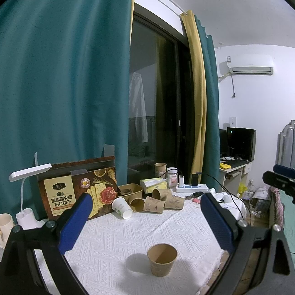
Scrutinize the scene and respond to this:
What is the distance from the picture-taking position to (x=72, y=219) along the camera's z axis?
0.073m

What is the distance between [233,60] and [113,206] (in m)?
2.636

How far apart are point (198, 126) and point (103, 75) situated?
0.917 metres

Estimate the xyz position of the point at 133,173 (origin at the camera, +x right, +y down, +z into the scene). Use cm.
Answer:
(-12.8, 23.3, 124.7)

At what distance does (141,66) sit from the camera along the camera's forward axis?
3.577ft

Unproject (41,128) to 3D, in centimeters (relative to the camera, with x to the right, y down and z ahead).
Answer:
(-43.1, -8.2, 44.4)

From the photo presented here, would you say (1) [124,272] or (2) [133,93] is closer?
(1) [124,272]

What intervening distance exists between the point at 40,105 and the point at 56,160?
24.3 cm

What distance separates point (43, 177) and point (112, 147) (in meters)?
0.338

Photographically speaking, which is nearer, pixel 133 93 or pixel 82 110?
pixel 82 110

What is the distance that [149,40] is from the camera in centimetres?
108.8

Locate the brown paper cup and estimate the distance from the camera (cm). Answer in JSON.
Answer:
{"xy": [162, 259], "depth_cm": 29.9}

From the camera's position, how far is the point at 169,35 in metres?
1.187

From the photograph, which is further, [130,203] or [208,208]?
[130,203]

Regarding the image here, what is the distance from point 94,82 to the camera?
1.908ft

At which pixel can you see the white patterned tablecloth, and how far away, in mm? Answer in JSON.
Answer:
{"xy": [125, 238], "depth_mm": 420}

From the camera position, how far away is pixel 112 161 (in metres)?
0.586

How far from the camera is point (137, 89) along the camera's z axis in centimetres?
127.3

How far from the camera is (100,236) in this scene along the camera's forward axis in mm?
420
